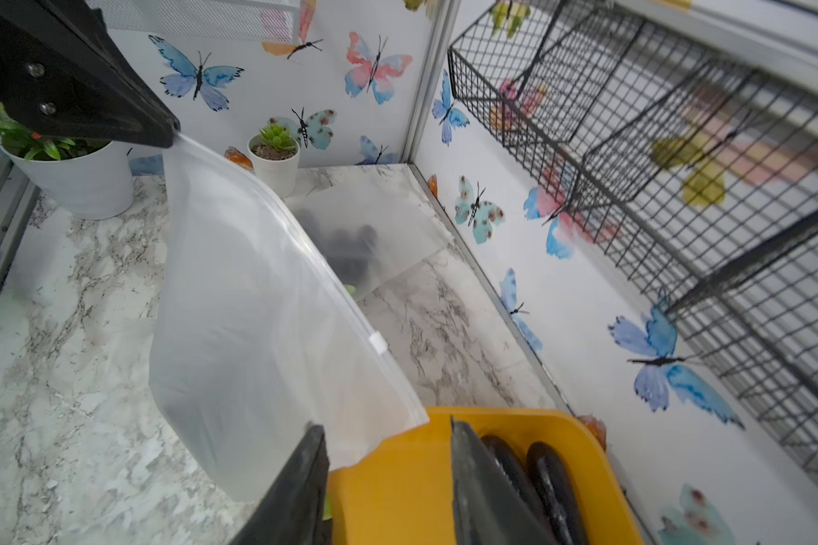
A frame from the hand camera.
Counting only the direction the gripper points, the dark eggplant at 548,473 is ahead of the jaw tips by 16 cm.
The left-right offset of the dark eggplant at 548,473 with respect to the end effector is 19 cm right.
